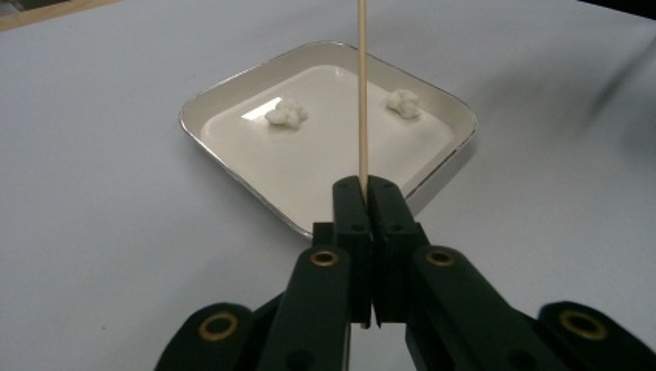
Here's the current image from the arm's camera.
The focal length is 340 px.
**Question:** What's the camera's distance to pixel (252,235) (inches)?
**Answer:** around 7 inches

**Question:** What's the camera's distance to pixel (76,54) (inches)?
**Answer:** around 11 inches

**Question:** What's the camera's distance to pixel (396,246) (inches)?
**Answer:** around 3 inches

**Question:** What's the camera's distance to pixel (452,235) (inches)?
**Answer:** around 7 inches

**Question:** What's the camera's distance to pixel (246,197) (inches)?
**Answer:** around 8 inches

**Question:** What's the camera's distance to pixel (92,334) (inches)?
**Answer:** around 6 inches

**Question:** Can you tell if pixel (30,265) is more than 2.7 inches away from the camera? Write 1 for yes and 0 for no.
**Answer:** 1

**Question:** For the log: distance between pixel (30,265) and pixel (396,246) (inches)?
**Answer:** around 7 inches

